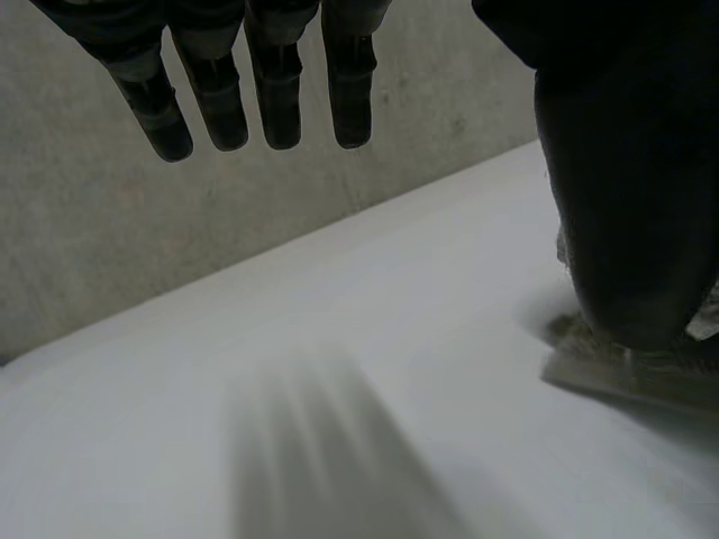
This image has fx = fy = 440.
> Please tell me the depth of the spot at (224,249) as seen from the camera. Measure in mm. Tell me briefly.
It's about 677 mm away.
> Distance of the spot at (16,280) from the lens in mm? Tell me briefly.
The camera is 586 mm from the spot at (16,280).
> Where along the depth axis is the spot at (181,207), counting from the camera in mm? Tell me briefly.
Somewhere near 641 mm.
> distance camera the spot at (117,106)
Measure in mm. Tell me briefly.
Roughly 580 mm from the viewpoint.
